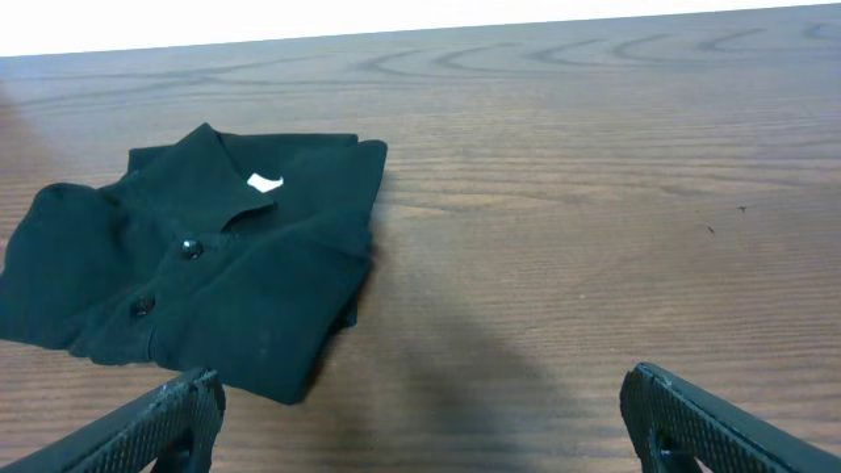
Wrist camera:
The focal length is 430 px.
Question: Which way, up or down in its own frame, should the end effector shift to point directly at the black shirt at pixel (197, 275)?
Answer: down

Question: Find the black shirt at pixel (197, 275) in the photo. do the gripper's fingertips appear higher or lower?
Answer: lower

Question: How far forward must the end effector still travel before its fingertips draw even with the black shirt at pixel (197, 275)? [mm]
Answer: approx. 121 mm

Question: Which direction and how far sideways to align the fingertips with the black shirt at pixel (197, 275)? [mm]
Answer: left 118 mm

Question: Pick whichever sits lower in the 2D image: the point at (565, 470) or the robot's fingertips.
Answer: the point at (565, 470)

